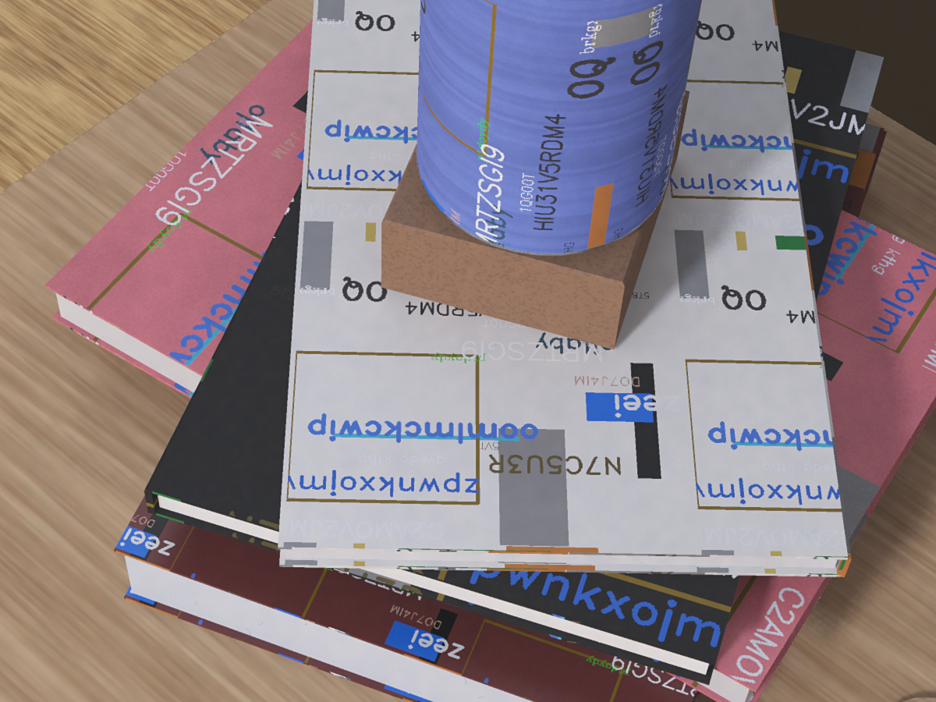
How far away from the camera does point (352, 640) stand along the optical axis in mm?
501

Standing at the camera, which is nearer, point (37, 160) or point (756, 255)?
point (756, 255)

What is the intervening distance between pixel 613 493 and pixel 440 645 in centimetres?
6.1

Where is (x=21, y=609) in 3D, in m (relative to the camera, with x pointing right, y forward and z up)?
(-0.122, 0.524, -0.070)

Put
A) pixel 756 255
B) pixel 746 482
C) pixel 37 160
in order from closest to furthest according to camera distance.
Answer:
1. pixel 746 482
2. pixel 756 255
3. pixel 37 160

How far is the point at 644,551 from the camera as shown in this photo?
0.470 m

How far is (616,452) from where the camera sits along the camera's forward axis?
1.596 feet

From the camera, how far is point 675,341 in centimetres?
50.8

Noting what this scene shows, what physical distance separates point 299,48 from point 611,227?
15.9 centimetres

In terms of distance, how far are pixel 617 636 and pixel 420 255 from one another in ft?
0.361

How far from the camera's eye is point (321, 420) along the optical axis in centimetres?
48.9

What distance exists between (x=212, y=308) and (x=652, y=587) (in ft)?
0.488

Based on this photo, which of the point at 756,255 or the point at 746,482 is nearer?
the point at 746,482

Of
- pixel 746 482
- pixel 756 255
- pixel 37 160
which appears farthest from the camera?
pixel 37 160

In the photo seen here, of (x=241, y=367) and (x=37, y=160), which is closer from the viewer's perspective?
(x=241, y=367)

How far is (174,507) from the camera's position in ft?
1.616

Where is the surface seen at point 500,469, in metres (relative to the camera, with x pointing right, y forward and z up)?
(0.008, 0.482, -0.030)

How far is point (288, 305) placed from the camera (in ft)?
1.713

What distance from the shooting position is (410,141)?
546 mm

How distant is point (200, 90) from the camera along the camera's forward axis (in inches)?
25.25

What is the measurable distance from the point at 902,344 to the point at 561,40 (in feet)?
0.546

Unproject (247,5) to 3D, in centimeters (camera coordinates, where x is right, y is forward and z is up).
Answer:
(-19.0, 165.6, 29.7)

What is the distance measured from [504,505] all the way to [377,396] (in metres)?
0.046
